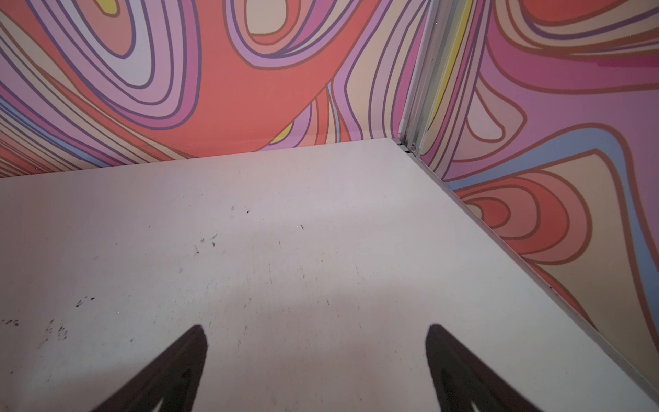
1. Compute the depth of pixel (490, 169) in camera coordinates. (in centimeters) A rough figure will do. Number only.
32
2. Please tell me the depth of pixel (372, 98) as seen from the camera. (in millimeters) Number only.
414
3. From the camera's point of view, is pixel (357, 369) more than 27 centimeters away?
no
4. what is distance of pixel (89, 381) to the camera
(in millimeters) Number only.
160
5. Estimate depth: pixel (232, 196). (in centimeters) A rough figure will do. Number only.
31
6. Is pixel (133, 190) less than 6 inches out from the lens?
no
